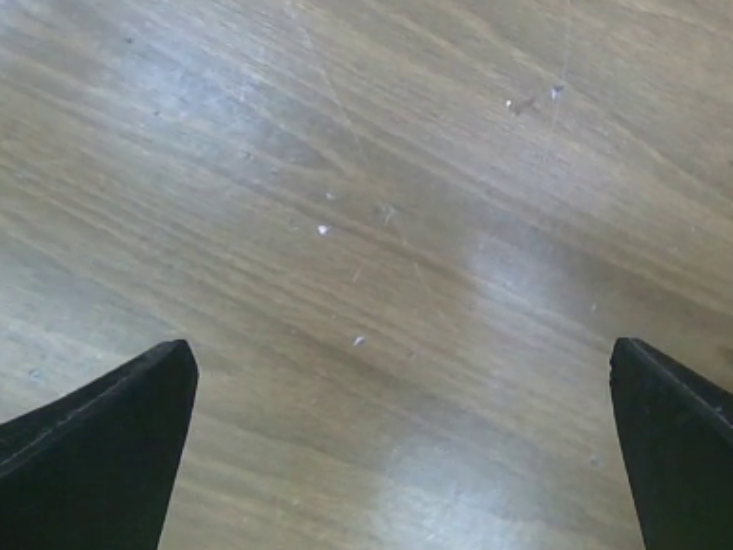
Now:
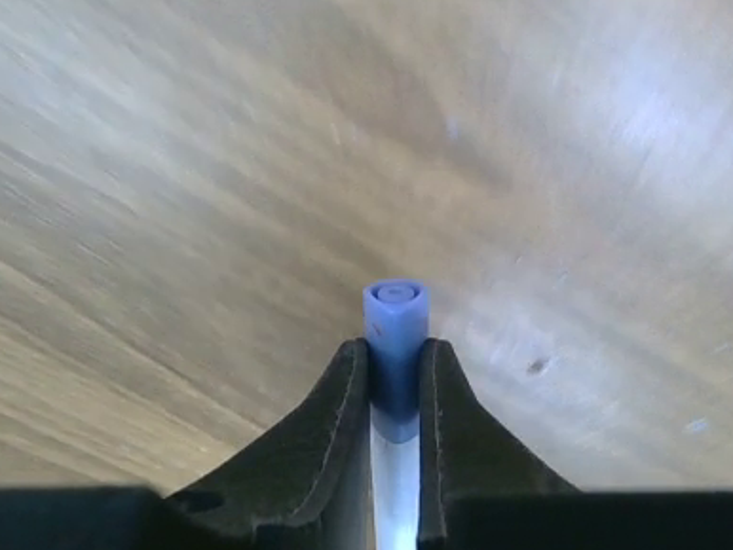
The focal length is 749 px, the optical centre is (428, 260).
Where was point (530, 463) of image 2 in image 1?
on the gripper
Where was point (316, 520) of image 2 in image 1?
on the gripper
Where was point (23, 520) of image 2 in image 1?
on the gripper
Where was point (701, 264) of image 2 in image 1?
out of view
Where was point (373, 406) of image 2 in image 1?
on the gripper
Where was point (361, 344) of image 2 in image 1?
on the gripper
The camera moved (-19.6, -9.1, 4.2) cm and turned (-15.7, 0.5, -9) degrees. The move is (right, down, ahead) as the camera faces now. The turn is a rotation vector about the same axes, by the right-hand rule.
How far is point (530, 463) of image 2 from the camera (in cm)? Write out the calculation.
Match in image 1: it moves with the camera, so can't triangulate
Depth by eye ≈ 8.6 cm
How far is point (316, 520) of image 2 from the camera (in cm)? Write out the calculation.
Match in image 1: it moves with the camera, so can't triangulate
Depth by eye ≈ 6.5 cm
